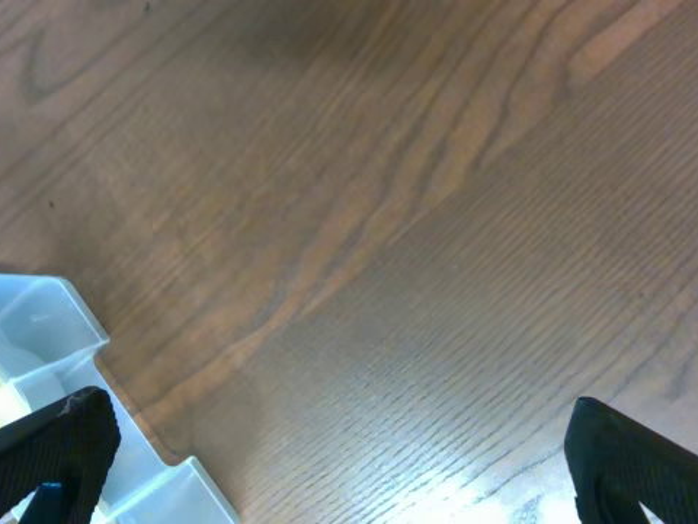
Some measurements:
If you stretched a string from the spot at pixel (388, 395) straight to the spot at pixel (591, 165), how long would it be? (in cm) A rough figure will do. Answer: about 19 cm
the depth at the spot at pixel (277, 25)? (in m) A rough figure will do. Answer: about 0.31 m
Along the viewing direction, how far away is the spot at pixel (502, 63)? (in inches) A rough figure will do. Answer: about 11 in
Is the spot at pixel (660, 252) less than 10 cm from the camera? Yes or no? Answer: no
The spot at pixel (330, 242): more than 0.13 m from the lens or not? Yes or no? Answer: yes
